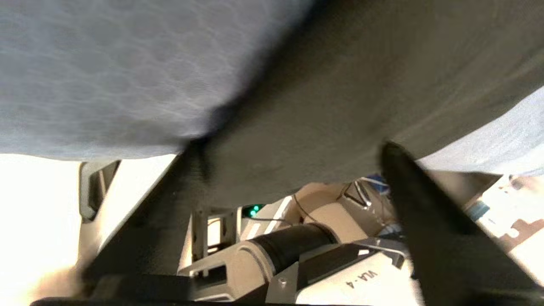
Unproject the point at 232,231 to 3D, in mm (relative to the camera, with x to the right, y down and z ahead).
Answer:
(-93, 183, 687)

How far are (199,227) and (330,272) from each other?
15.37 inches

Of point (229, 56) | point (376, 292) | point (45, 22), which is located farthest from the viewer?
point (376, 292)

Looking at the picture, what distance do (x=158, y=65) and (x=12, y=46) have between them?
31mm

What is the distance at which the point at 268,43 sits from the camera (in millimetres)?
83

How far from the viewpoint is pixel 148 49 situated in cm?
7.3

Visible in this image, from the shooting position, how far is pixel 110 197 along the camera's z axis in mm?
503

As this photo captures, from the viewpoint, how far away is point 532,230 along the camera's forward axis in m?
1.182

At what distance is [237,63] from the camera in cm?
8.6

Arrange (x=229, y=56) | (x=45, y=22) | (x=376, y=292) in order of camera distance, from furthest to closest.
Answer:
(x=376, y=292)
(x=229, y=56)
(x=45, y=22)

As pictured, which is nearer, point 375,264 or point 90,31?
point 90,31

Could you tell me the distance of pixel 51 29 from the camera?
0.201ft

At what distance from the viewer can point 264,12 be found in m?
0.073

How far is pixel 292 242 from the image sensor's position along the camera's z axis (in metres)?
0.430

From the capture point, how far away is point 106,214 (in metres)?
0.521

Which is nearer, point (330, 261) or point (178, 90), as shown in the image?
point (178, 90)

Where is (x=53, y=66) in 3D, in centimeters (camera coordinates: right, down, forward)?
(-5.4, -2.3, 6.9)

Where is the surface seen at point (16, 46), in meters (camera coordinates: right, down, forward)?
(-0.057, -0.025, 0.062)

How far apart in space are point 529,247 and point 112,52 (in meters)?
1.676

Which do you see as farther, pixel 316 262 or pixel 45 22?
pixel 316 262

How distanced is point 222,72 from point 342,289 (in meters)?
0.324

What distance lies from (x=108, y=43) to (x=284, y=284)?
313mm
